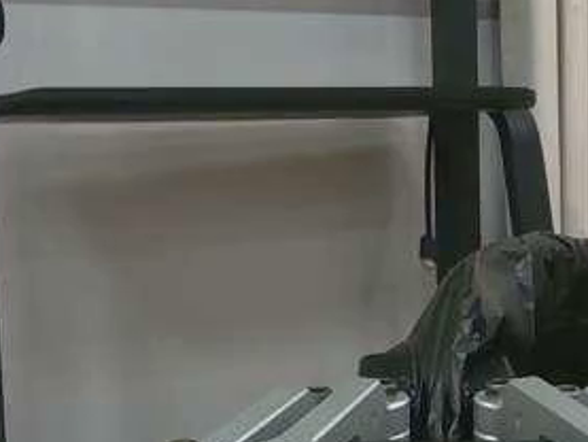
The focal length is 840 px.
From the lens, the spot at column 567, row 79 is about 970 millimetres away.
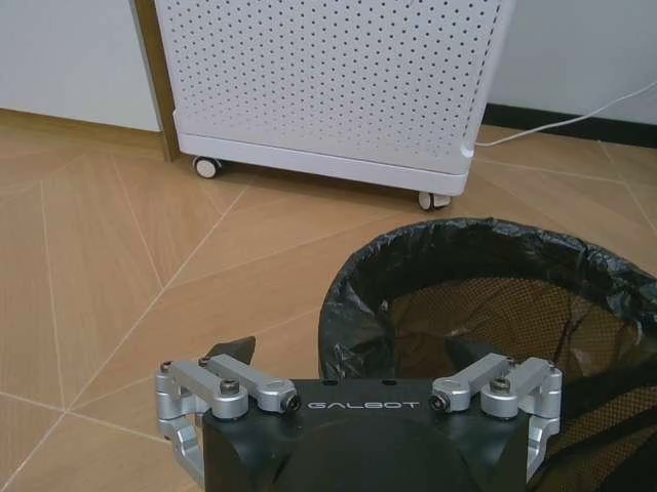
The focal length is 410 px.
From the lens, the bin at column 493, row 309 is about 351 millimetres away.
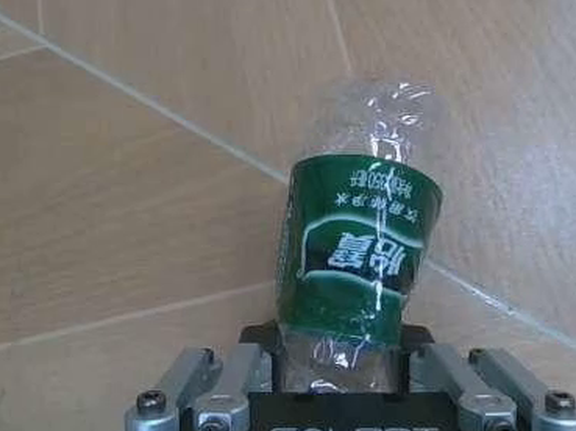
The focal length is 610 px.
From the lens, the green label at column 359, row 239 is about 169 millimetres away.
